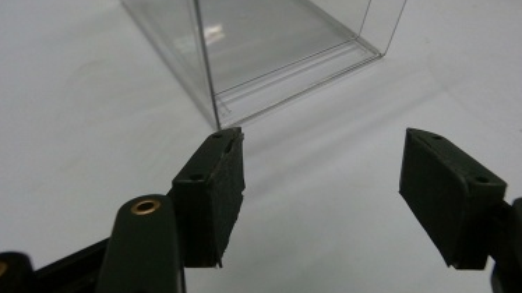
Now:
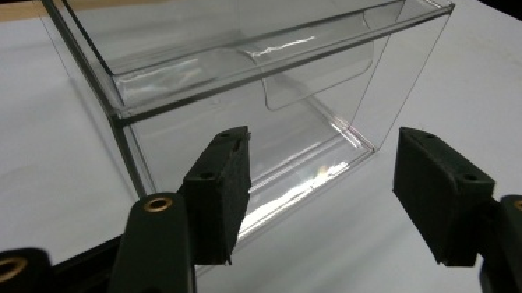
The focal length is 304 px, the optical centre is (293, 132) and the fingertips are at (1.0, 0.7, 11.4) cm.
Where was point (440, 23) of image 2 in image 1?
out of view
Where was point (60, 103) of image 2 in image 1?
[115, 20]
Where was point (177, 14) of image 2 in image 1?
out of view
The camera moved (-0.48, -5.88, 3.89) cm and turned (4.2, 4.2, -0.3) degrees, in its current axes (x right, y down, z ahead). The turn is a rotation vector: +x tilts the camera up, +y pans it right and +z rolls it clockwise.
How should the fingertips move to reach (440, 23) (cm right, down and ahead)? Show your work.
Same point in image 1: out of view, so can't triangulate
Depth ≈ 15.0 cm
Right of the camera = (x − centre x) × depth / focal length = (440 − 293) × 15.0 / 304 = 7.3 cm
Down from the camera = (y − centre y) × depth / focal length = (23 − 132) × 15.0 / 304 = -5.4 cm
Offset = (right, down, depth) − fingertips = (7.3, -5.4, 15.0) − (1.0, 0.7, 11.4) = (6.3, -6.1, 3.6) cm
Between the fingers? no
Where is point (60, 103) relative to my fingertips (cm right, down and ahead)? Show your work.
Same point in image 1: (115, 20)
Lens distortion: small
Corrected for the turn = (115, 20) rotated by (-4.2, -4.2, 0.3) degrees = (89, 39)
Parallax in y = 39 − 103 = -64 px
Pixels from centre = 39 − 132 = -93 px
Depth = (focal length × move down − pixels from centre × move ahead) / parallax = (304 × (-5.88) − (-93) × 3.89) / (-64) = (-1787.52 − (-361.77)) / (-64) = -1425.75 / (-64) = 22.3 cm
Right of the camera ≈ -17.3 cm
Down from the camera ≈ -2.1 cm
Offset = (right, down, depth) − fingertips = (-17.3, -2.1, 22.3) − (1.0, 0.7, 11.4) = (-18.3, -2.8, 10.9) cm
Between the fingers? no
